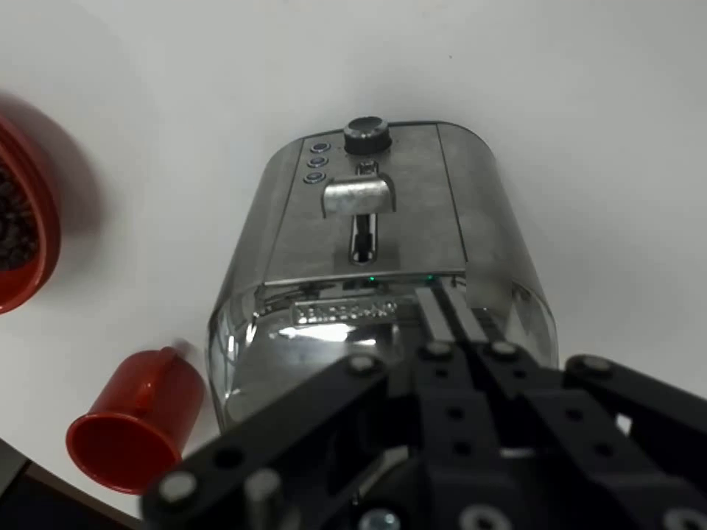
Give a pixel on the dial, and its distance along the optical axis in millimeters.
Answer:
[367,136], 281 millimeters

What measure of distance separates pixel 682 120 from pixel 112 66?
1.172ft

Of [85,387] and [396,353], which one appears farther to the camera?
[85,387]

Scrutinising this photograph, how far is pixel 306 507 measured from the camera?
103 millimetres

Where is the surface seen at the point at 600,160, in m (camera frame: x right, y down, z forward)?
(0.158, -0.067, 0.351)

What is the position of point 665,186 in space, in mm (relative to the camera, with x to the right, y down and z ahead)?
(201, -51, 356)

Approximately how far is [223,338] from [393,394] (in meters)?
0.10

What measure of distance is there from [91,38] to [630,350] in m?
0.44

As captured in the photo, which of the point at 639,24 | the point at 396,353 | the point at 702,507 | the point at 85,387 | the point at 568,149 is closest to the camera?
the point at 702,507

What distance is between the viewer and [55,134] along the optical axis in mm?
372

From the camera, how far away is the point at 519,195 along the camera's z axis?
14.47 inches

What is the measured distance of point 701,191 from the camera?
0.36m

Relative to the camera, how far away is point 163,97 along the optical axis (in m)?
0.35

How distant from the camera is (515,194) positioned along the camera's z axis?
368 mm

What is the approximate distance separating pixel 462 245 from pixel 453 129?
0.12 m

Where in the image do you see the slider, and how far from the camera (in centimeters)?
[358, 196], 22.3 centimeters

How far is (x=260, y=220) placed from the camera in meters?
0.25

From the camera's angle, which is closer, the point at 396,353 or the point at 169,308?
the point at 396,353

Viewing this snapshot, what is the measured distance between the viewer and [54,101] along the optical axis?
0.36 meters
